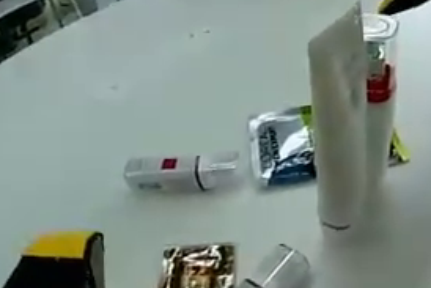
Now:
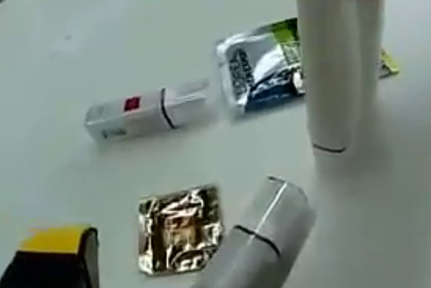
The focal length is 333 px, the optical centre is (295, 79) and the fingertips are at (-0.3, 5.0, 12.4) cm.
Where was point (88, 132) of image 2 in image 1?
[126, 182]
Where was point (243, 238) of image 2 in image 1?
out of view
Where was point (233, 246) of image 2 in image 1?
out of view
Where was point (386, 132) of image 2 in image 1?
[389, 215]
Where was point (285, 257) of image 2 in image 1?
out of view
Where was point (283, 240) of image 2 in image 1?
out of view
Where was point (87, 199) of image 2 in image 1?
[116, 237]
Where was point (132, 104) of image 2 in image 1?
[169, 164]
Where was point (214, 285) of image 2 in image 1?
out of view
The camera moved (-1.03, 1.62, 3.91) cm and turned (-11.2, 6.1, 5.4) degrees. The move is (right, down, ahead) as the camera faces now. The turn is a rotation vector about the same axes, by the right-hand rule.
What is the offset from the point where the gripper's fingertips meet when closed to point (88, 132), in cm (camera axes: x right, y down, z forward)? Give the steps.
Same point in image 1: (126, 182)
Lens distortion: too large to triangulate
Depth by eye ≈ 25.5 cm
Right of the camera ≈ -18.6 cm
Down from the camera ≈ 4.8 cm
Offset = (right, down, depth) − fingertips = (-18.6, 4.8, 25.5) − (-0.3, 5.0, 12.4) = (-18.3, -0.2, 13.1) cm
If I closed now, would that point be between the fingertips? no
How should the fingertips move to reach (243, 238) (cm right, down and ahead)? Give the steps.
Same point in image 1: out of view, so can't triangulate
Depth by eye ≈ 17.2 cm
Right of the camera ≈ -3.0 cm
Down from the camera ≈ 9.1 cm
Offset = (right, down, depth) − fingertips = (-3.0, 9.1, 17.2) − (-0.3, 5.0, 12.4) = (-2.7, 4.1, 4.8) cm
If I closed now, would that point be between the fingertips? no
